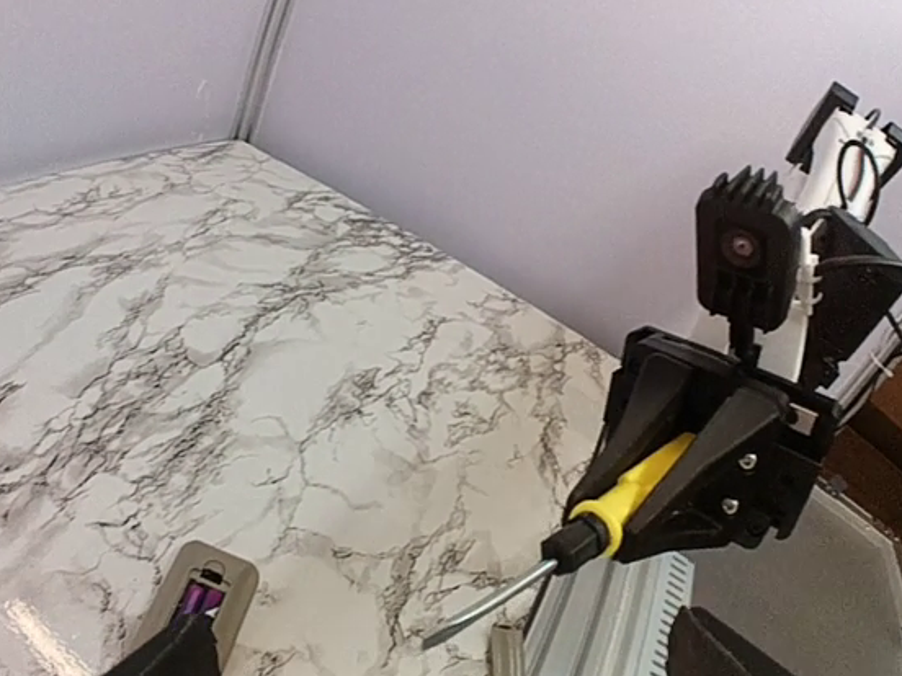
Query: Would turning the camera left swing it away from or toward the yellow handle at (639,482)?
Result: away from
Query: Which half of the frame is the worse place to drop a tool that must not touch the yellow handle at (639,482), left or right?
Result: right
